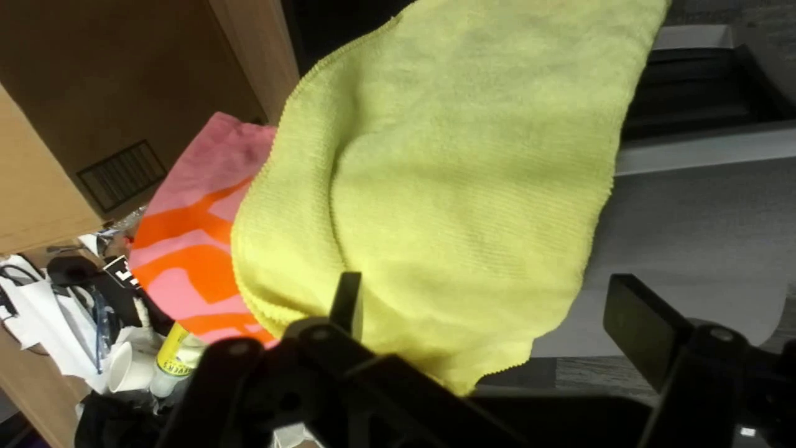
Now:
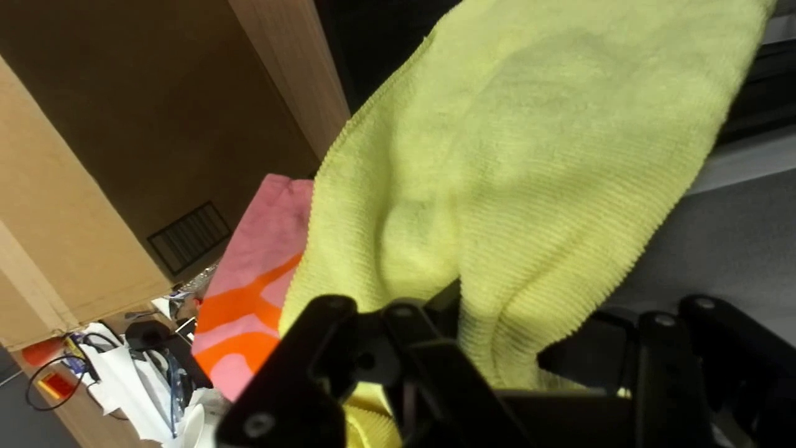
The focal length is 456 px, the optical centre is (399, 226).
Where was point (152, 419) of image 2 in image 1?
[75, 355]
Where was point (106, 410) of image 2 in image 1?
[24, 345]
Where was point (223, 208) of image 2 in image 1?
[159, 149]
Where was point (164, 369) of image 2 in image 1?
[89, 306]
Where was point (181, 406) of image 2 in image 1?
[108, 343]
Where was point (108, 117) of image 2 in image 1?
[35, 41]
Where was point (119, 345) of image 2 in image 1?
[40, 279]
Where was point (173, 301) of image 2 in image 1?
[101, 238]
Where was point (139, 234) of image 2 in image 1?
[68, 168]
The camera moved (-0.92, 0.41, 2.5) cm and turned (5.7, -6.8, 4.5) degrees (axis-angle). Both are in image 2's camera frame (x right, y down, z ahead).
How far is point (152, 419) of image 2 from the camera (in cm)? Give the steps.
In image 1: (75, 355)
Lens distortion: small
With the camera's turn undone = (75, 355) rotated by (-5.7, 6.8, -4.5) degrees = (153, 417)
Disparity in y = 417 - 419 = -2 px, too small to triangulate
Depth by eye ~ 104.7 cm
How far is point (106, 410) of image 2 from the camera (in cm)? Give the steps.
In image 1: (24, 345)
Lens distortion: small
With the camera's turn undone = (24, 345) rotated by (-5.7, 6.8, -4.5) degrees = (108, 409)
Disparity in x = 108 - 106 = 2 px, too small to triangulate
Depth by eye ~ 120.4 cm
